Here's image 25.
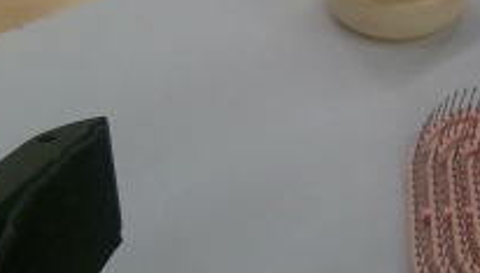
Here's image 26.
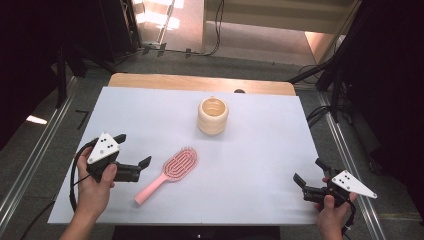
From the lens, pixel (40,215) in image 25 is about 74 millimeters away.
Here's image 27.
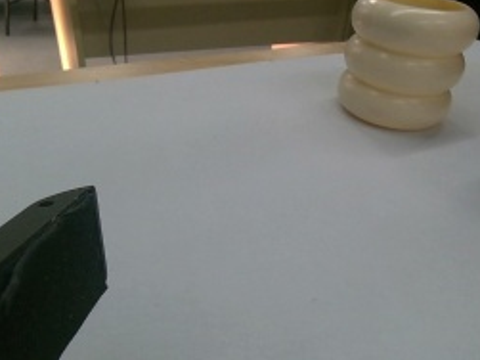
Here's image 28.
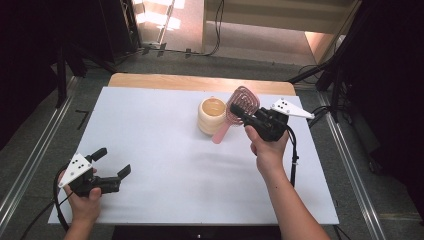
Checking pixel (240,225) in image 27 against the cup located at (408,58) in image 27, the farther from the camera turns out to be the cup located at (408,58) in image 27.
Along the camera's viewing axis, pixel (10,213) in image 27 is 239 millimeters out.
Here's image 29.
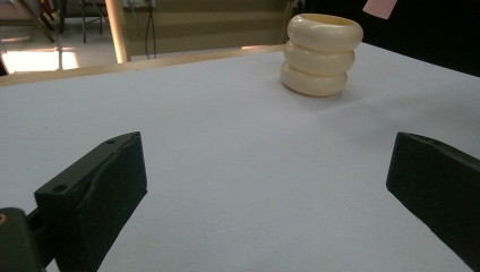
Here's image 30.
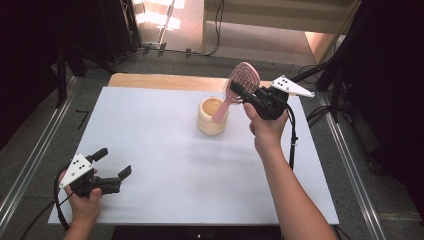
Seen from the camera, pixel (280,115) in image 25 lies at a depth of 305 millimeters.
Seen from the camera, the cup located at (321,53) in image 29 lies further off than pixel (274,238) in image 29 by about 155 millimeters.
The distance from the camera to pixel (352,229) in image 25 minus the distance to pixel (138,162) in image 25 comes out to -50 millimeters.
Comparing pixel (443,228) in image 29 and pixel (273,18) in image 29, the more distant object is pixel (273,18) in image 29.
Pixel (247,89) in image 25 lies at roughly 323 millimeters from the camera.
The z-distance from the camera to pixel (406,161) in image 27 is 314 millimeters.
